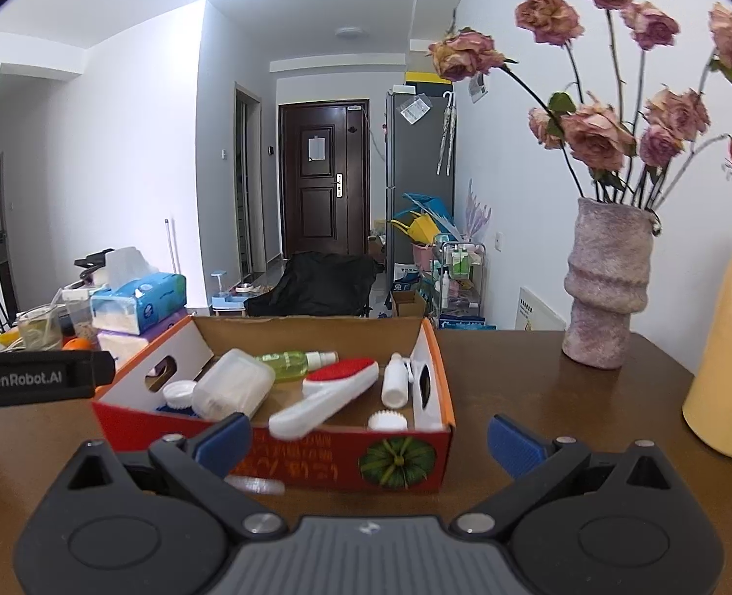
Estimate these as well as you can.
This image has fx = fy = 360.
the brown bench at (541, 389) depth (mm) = 409
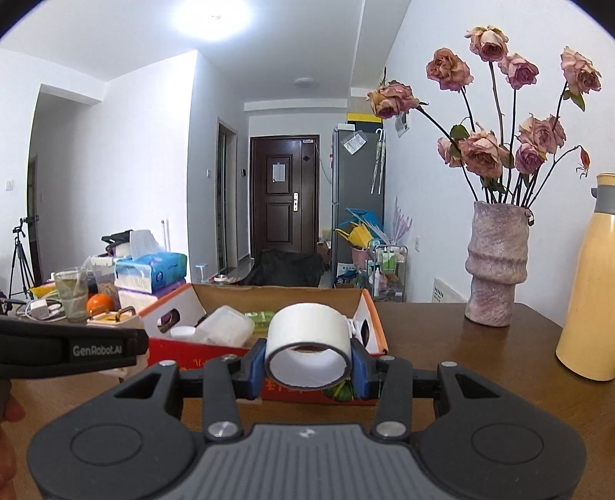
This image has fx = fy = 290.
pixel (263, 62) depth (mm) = 2639
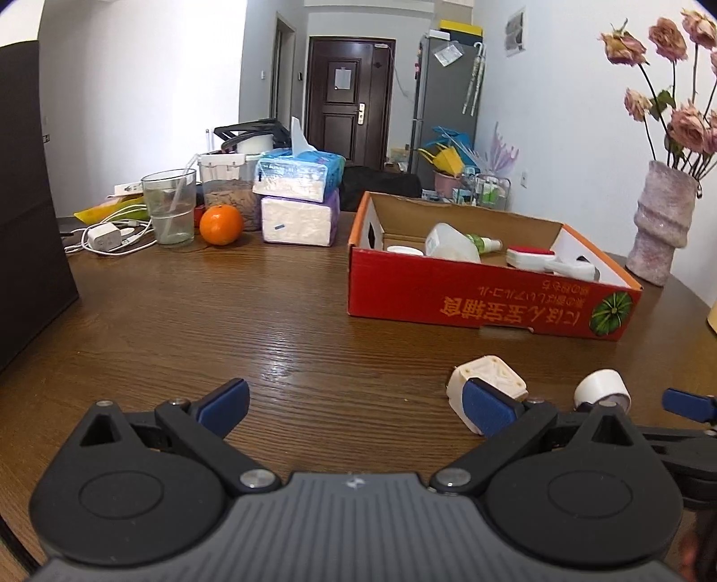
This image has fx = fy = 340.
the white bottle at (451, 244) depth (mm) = 355
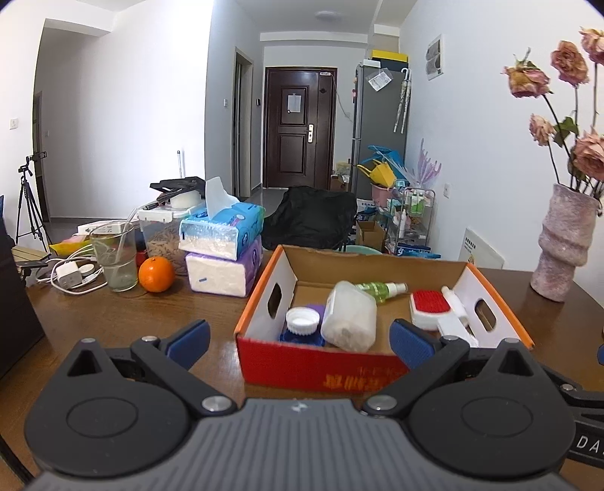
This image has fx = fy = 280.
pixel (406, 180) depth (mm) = 2123
